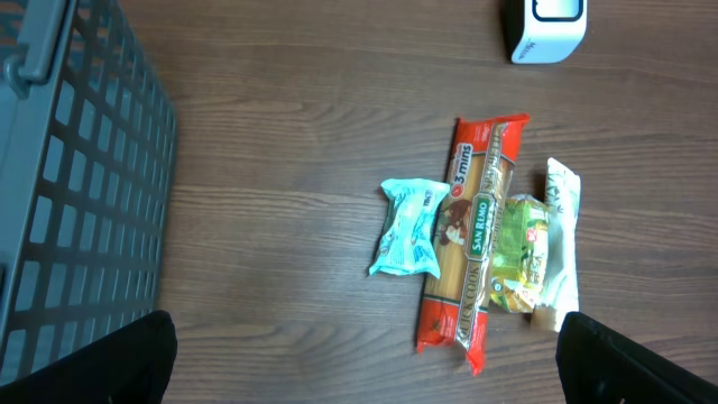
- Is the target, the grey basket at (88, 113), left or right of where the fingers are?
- left
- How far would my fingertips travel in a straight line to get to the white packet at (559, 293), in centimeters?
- about 40.3 centimeters
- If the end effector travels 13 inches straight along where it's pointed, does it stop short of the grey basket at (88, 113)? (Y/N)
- N
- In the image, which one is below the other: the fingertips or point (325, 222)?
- the fingertips
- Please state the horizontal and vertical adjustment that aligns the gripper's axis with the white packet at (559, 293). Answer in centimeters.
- 22.9 centimeters to the right, then 20.6 centimeters down
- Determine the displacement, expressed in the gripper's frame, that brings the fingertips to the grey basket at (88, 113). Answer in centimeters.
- 17.9 centimeters to the left, then 2.0 centimeters up, then 16.7 centimeters forward
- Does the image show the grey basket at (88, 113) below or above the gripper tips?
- above
